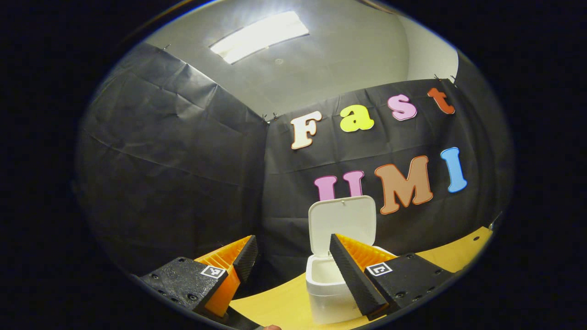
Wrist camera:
The camera sees point column 319, row 112 at a depth of 1013 millimeters.
The estimated depth of point column 241, row 88 from the camera is 1818 millimeters.
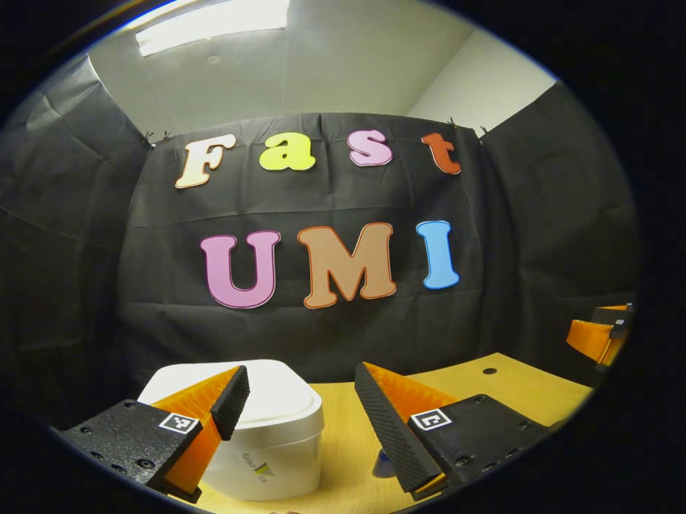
The camera sees point column 395, row 357 at a depth of 751 millimeters.
The estimated depth of point column 339, row 338 from the camera is 732 millimeters.
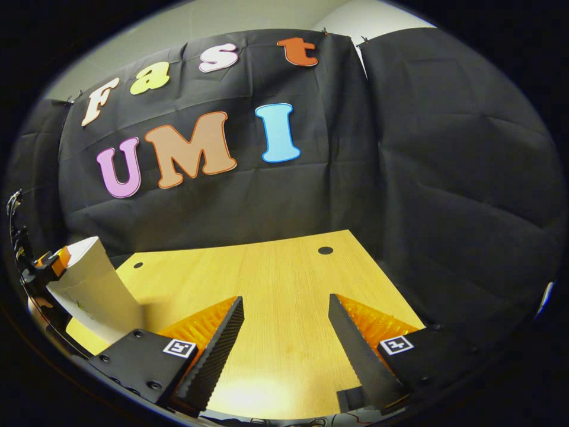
The camera sees point column 216, row 121 at a depth of 720 millimeters.
The estimated depth of point column 338, row 166 from the camera is 875 millimeters.
